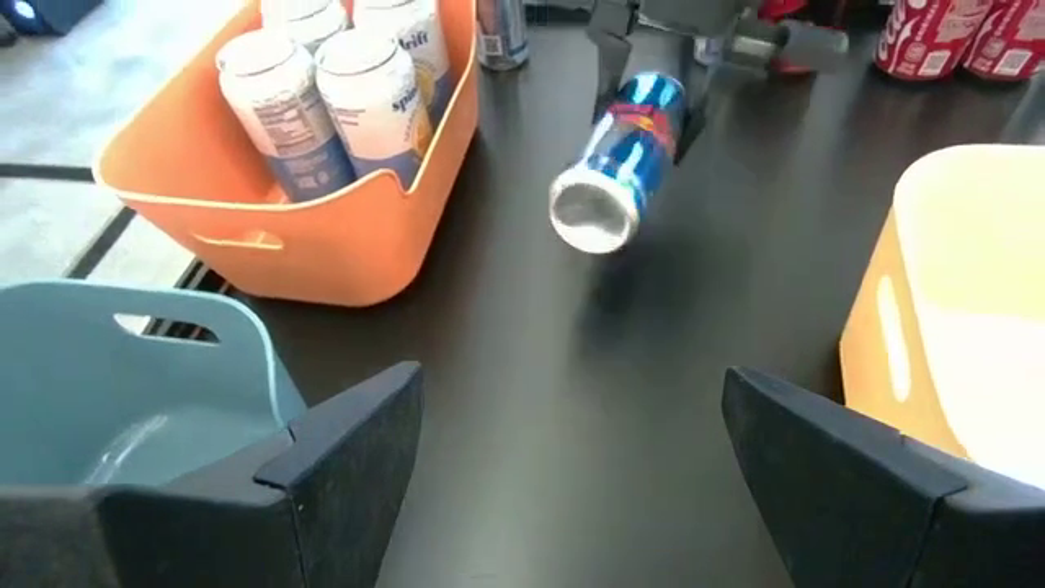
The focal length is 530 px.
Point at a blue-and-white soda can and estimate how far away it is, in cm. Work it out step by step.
Position in the image: (364, 79)
Edges: (336, 127), (418, 90)
Apparent size = √((418 - 336)² + (127 - 90)²) = 90 px
True size ≈ 6.1 cm
Depth = focal length · true size / apparent size = 530 · 6.1 / 90 = 35.9 cm
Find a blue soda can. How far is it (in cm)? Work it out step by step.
Position in the image: (600, 193)
Edges: (588, 143), (660, 182)
Apparent size = √((660 - 588)² + (182 - 143)²) = 82 px
True size ≈ 4.9 cm
Depth = focal length · true size / apparent size = 530 · 4.9 / 82 = 31.7 cm
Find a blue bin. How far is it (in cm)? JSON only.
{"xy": [128, 405], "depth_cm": 31.8}
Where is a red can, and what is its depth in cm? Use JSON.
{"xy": [931, 26], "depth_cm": 43.0}
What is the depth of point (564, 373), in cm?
33.5
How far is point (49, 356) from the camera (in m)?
0.28
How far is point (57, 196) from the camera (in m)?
1.86
